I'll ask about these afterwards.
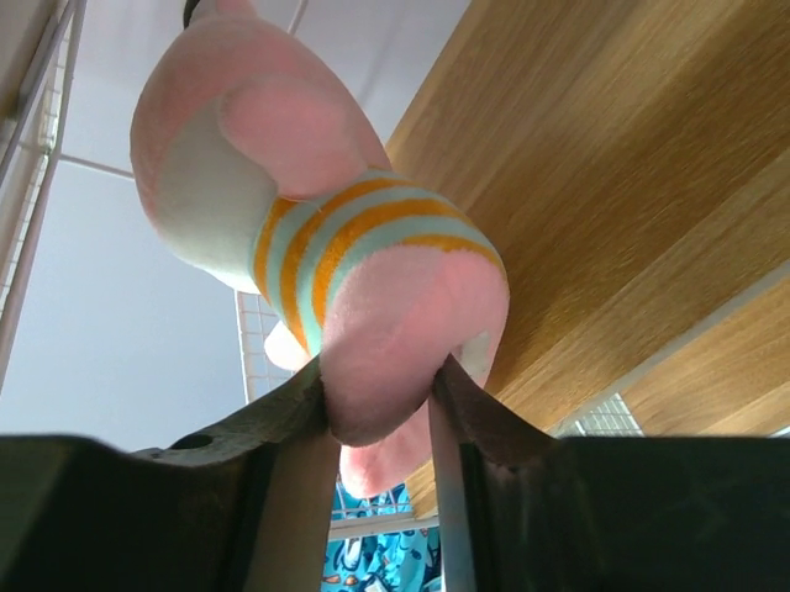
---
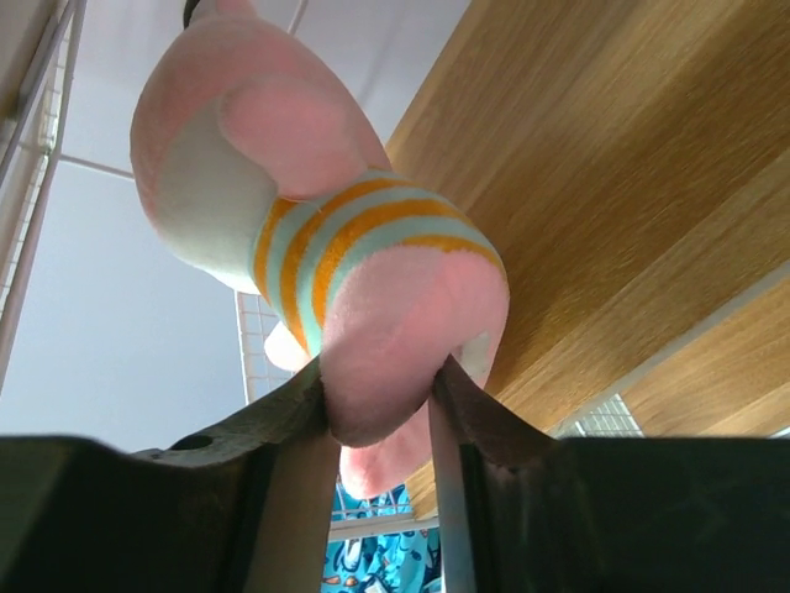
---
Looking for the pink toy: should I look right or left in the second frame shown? left
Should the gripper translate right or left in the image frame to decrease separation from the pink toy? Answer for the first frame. left
